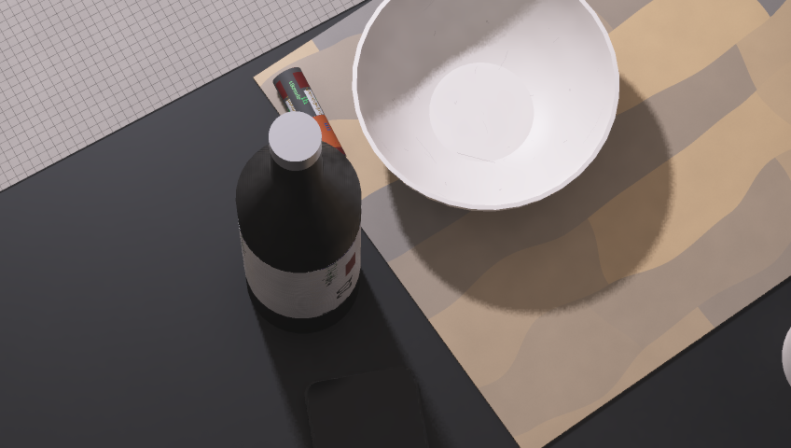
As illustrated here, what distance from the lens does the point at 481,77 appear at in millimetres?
1908

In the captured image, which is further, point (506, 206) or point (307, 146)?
point (506, 206)

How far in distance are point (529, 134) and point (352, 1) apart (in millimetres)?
711

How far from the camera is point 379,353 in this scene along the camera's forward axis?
1859 millimetres

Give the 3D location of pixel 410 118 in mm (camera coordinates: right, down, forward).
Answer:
(10, -71, 1895)

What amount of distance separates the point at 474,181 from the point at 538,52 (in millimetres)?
101

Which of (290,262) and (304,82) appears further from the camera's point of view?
(304,82)

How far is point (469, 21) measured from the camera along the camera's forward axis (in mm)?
1905

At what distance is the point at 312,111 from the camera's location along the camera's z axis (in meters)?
1.88

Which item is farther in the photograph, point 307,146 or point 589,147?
point 589,147

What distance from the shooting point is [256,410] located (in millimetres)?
1847

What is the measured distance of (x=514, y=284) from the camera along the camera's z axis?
187.1cm

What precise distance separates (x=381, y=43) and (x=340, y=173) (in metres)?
0.23

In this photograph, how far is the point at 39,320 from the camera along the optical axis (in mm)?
1861

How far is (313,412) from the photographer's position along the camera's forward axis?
1.84 metres

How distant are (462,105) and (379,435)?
235 mm

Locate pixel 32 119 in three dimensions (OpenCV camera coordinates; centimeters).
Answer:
(-32.9, -9.5, 254.4)
